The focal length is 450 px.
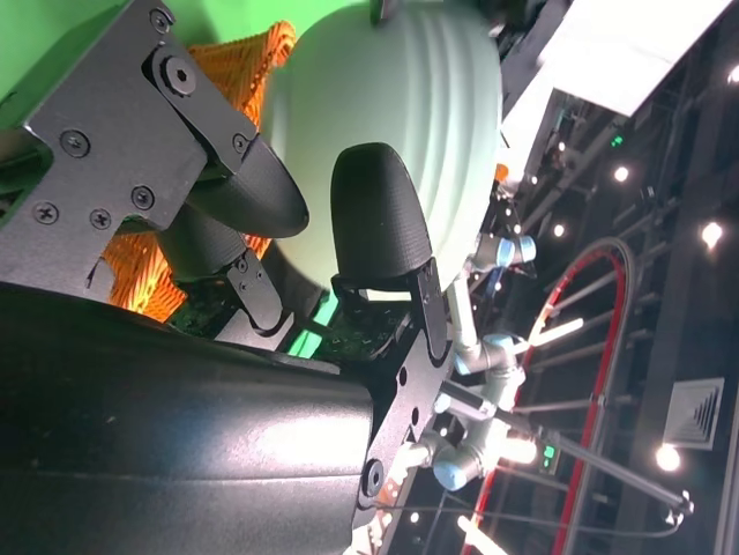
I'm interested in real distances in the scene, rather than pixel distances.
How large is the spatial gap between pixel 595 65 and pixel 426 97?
2.780 metres

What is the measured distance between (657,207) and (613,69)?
8.255 feet

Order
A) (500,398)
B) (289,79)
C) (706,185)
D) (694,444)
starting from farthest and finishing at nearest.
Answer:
(706,185), (694,444), (500,398), (289,79)

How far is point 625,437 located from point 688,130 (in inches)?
120.71

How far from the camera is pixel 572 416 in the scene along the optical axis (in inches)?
181.57

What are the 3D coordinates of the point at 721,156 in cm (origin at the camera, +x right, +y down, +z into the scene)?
(285.0, -98.7, 364.7)

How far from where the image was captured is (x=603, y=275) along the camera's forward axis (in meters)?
5.237

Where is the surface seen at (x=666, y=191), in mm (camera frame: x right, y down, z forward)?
(2902, -847, 4409)

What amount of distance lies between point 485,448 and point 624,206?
473.5 centimetres

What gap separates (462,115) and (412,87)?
2.7cm

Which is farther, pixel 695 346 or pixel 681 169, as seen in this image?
pixel 681 169

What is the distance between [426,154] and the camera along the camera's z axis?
0.219 meters

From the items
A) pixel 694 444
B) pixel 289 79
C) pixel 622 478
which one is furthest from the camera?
pixel 694 444

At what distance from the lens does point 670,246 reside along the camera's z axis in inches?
163.27

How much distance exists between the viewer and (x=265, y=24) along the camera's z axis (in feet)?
1.633

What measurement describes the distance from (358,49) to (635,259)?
4.849m

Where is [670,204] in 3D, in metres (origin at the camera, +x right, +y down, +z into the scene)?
(2.903, -0.713, 4.359)

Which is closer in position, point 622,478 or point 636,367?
point 622,478

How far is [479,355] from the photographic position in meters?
1.591

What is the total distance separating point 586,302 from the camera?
5.346 meters

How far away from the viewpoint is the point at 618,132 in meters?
5.395

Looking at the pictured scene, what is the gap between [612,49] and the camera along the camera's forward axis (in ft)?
7.712

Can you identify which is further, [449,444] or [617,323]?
[617,323]
